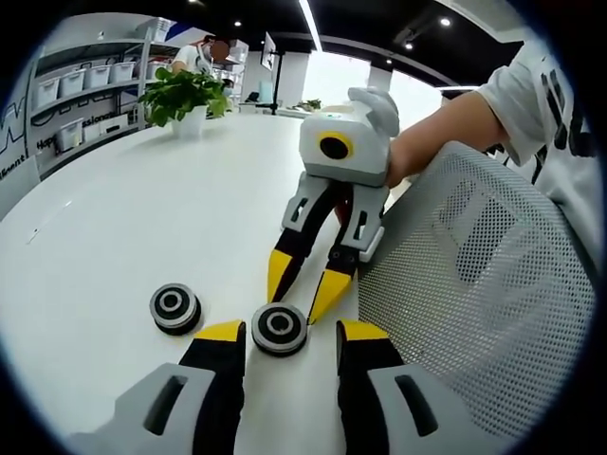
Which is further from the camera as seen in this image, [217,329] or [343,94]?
[343,94]

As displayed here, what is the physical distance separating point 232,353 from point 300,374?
0.07 meters

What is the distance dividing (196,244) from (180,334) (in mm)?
112

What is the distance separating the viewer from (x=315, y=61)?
12.621 ft

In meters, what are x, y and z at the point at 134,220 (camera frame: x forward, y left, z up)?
(0.220, 0.241, 0.016)

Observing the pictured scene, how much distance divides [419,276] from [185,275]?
234mm

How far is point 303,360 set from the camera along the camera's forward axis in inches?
5.13

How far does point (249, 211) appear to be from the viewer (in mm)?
280

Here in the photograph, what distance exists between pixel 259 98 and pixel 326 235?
196.7 cm

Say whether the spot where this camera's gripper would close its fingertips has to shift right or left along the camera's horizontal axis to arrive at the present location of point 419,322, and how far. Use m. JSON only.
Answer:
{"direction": "right", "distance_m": 0.106}

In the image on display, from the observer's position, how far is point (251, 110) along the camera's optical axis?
7.115ft

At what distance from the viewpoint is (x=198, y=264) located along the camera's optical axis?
0.614 feet

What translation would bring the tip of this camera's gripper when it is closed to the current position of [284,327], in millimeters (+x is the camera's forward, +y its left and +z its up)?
(18, 15, -11)

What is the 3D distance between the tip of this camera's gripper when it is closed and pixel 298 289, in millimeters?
72

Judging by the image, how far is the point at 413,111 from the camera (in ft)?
13.18

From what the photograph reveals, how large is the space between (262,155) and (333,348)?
486 millimetres

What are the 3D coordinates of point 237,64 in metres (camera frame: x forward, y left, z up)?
(3.127, 1.363, 3.665)

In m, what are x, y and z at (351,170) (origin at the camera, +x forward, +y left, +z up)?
(0.159, -0.043, 0.051)

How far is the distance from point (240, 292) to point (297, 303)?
5.3 centimetres

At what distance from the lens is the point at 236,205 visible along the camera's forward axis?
288 mm

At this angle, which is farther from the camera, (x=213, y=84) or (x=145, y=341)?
(x=213, y=84)

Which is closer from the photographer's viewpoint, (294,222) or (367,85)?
(294,222)

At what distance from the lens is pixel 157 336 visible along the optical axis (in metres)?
0.12

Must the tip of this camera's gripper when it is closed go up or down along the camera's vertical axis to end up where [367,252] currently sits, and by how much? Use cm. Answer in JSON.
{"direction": "up", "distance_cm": 4.2}

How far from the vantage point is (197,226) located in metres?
0.24

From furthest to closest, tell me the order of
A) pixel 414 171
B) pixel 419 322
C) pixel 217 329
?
pixel 414 171 → pixel 419 322 → pixel 217 329

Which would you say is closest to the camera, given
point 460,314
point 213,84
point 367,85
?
point 460,314
